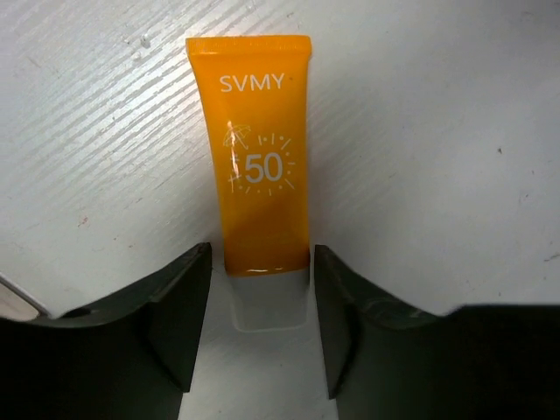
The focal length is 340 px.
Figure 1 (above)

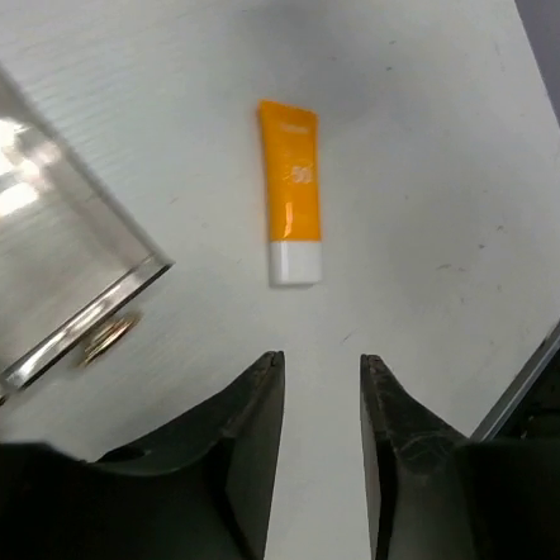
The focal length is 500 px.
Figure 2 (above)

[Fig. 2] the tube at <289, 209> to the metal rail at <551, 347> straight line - 13 inches
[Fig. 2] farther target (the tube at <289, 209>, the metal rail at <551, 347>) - the metal rail
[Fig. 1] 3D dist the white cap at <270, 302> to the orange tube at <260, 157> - 2 inches
